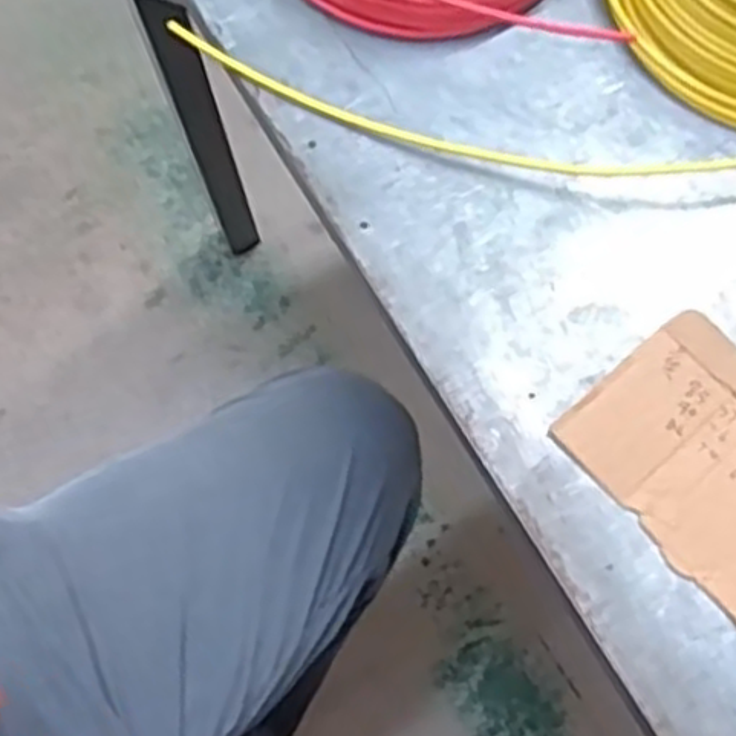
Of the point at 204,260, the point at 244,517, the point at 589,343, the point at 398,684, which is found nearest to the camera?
the point at 589,343

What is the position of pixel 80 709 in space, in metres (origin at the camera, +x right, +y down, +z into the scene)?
(-0.153, 0.183, 0.541)

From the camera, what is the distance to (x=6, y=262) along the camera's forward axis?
1.213 m

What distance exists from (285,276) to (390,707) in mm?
515

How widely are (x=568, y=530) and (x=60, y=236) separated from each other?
89.8 centimetres

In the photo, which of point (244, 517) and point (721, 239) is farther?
point (244, 517)

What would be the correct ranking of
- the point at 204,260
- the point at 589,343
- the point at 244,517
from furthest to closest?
the point at 204,260 > the point at 244,517 > the point at 589,343

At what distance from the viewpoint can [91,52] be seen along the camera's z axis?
1.366 metres

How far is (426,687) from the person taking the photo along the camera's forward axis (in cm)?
103.8

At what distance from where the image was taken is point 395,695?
102.4 cm

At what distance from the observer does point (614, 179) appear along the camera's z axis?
554 mm

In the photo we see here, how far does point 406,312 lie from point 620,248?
121 millimetres

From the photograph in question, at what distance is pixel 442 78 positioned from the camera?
22.95 inches

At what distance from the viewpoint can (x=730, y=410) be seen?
0.505 m

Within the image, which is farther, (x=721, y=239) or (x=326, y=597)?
(x=326, y=597)

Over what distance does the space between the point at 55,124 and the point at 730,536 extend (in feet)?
3.372

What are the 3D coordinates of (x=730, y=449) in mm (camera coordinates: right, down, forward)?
(184, 41, 499)

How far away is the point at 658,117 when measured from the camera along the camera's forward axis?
57.1 centimetres

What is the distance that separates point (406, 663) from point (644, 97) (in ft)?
2.230

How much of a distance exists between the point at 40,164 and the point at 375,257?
84.7 centimetres

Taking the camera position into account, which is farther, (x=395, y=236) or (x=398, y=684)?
(x=398, y=684)

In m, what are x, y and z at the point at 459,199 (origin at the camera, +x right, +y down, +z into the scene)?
(0.051, -0.090, 0.550)

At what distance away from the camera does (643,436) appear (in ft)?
1.644
